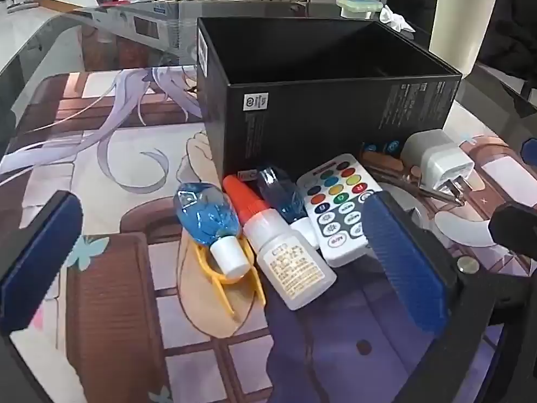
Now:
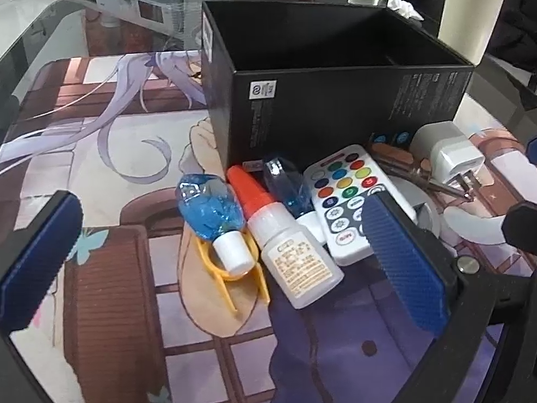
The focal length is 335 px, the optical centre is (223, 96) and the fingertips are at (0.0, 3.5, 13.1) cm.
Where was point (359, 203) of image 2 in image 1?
[350, 208]
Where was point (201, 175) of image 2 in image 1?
[197, 184]
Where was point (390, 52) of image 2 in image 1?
[381, 63]
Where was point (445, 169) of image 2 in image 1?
[435, 175]
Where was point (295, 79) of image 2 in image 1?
[286, 91]
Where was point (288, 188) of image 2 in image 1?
[282, 195]
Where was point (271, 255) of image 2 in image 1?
[266, 259]
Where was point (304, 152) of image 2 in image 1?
[297, 161]
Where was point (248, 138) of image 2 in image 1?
[243, 148]
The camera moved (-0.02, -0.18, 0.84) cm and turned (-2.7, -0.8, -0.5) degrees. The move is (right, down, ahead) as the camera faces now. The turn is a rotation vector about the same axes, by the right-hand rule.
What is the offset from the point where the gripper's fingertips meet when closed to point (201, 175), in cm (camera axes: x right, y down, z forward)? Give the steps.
Match in image 1: (197, 184)
Lens distortion: small
With the camera's turn undone = (197, 184) rotated by (2.7, 0.8, 0.5) degrees = (201, 167)
Disparity in y = 167 - 175 = -8 px, too small to triangulate
Depth: about 16.9 cm
Right of the camera = (x - centre x) * depth / focal length = (201 - 223) * 16.9 / 335 = -1.1 cm
Down from the camera = (y - centre y) * depth / focal length = (175 - 96) * 16.9 / 335 = 4.0 cm
Offset = (right, down, depth) - fingertips = (-1.1, 4.0, 16.9) - (0.0, 3.5, 13.1) = (-1.1, 0.5, 3.8) cm
Between the fingers? no
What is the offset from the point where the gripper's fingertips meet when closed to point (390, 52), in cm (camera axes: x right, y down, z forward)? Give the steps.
Match in image 1: (381, 63)
Lens distortion: too large to triangulate
Depth: about 27.8 cm
Right of the camera: about 15.4 cm
Down from the camera: about -4.0 cm
Offset = (right, down, depth) - fingertips = (15.4, -4.0, 27.8) - (0.0, 3.5, 13.1) = (15.4, -7.5, 14.7) cm
Between the fingers? no
